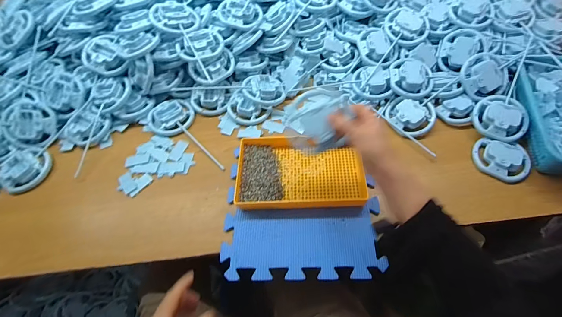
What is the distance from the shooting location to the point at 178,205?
0.590 meters

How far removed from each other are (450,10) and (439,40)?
73 mm

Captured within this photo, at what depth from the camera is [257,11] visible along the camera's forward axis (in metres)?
0.718

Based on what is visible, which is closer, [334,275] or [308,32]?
[334,275]

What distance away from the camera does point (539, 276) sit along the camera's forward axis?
0.852 meters

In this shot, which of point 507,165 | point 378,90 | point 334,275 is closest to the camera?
point 334,275

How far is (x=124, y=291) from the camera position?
2.870 feet

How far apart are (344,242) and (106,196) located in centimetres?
48.7

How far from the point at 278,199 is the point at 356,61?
39.3 cm

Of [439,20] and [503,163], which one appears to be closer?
[503,163]

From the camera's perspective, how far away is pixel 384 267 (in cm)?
48.0

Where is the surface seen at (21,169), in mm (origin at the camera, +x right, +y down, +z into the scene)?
(-545, 23, 647)

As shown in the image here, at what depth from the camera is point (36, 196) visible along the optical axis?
0.634m

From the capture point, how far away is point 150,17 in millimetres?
664

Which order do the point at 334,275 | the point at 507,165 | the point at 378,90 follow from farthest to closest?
the point at 378,90, the point at 507,165, the point at 334,275

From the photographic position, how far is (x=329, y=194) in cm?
55.4

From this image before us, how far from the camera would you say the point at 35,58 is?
2.417ft

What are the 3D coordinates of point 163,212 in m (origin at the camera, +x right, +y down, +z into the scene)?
(-0.230, 0.107, 0.585)

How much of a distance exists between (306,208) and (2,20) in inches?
35.50

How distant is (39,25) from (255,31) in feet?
1.735

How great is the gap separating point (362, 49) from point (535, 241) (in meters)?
0.838

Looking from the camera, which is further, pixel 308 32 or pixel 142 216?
pixel 308 32

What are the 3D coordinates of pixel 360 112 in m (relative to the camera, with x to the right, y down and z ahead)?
(0.128, -0.073, 0.451)
